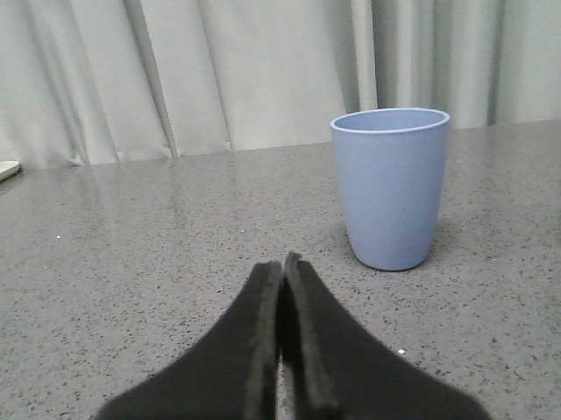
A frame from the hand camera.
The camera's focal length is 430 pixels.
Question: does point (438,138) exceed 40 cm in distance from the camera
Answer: no

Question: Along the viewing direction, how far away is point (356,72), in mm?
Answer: About 678 mm from the camera.

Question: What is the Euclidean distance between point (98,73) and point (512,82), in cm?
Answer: approx 64.7 cm

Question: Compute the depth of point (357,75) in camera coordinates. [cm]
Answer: About 67.9 cm.

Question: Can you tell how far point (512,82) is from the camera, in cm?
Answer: Somewhere near 69.9 cm.

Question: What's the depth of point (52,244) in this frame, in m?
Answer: Its depth is about 0.416 m.

